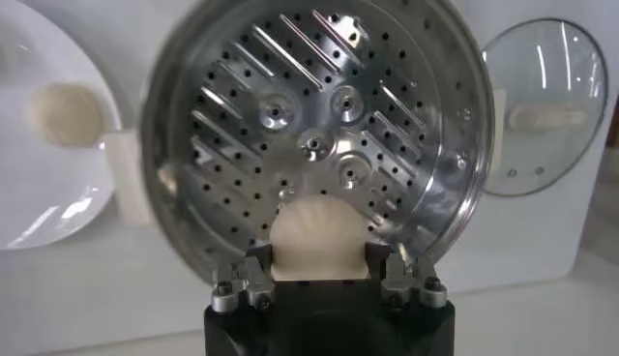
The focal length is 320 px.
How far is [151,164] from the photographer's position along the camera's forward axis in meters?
0.243

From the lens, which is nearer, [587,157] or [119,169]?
[119,169]

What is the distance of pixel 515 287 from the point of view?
0.647 metres

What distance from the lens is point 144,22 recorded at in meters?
0.397

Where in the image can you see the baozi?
[318,242]

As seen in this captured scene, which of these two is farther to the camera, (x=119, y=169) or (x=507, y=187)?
(x=507, y=187)

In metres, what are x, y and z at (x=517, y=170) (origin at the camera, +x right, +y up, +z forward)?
(0.364, 0.023, 0.557)

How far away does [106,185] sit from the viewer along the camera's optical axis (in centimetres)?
42.4

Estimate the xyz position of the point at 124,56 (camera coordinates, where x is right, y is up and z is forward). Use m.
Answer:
(-0.239, 0.162, 0.403)

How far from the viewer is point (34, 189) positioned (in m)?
0.425

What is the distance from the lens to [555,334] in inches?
20.50

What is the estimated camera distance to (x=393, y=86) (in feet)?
1.065

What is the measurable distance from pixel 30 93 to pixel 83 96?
71mm

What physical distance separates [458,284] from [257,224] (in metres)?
0.468

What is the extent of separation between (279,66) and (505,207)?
0.508 meters

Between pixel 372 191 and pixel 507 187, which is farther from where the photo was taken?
pixel 507 187

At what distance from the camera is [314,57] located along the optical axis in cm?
30.3

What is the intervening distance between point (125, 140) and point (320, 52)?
0.617 ft
